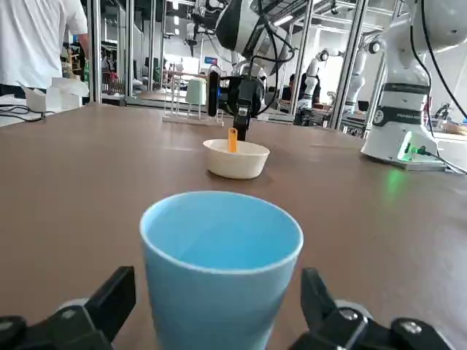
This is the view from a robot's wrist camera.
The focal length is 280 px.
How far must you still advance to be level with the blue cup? About 2.0 cm
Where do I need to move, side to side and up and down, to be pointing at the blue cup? Right: 0.1 cm / up: 0.5 cm
